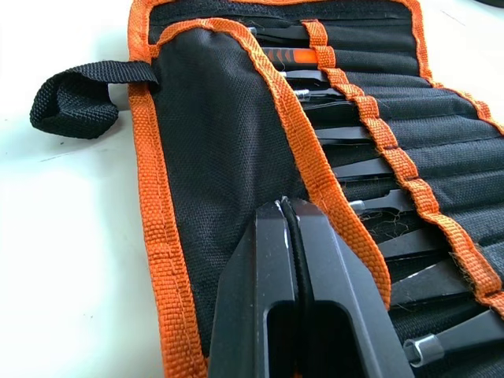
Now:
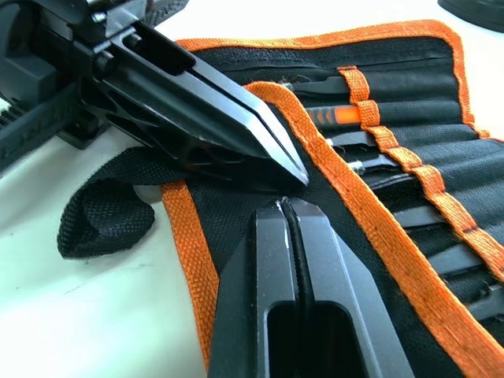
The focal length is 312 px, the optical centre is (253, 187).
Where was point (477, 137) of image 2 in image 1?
[430, 87]
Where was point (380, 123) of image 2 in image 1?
[336, 66]
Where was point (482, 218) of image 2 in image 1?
[405, 141]
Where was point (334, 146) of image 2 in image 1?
[290, 82]
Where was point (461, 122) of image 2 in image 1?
[418, 76]
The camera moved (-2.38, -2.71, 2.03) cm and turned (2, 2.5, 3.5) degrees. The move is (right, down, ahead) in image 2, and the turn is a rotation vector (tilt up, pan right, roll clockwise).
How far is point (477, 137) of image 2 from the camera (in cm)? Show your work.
Match in image 1: (430, 87)
Lens distortion: small
Corrected for the turn = (430, 87) rotated by (-2, -2.5, -3.5) degrees = (405, 91)
Shift in x = 405 − 477 = -72 px
Pixels from centre = 405 − 253 = 152 px
Depth = (focal length × move right − pixels from centre × move ahead) ÷ shift = (312 × (-2.38) − 152 × 2.03) ÷ (-72) = (-742.56 − 308.56) ÷ (-72) = -1051.12 ÷ (-72) = 14.6 cm
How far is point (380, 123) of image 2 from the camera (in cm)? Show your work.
Match in image 1: (336, 66)
Lens distortion: small
Corrected for the turn = (336, 66) rotated by (-2, -2.5, -3.5) degrees = (314, 75)
Shift in x = 314 − 380 = -66 px
Pixels from centre = 314 − 253 = 61 px
Depth = (focal length × move right − pixels from centre × move ahead) ÷ shift = (312 × (-2.38) − 61 × 2.03) ÷ (-66) = (-742.56 − 123.83) ÷ (-66) = -866.39 ÷ (-66) = 13.1 cm
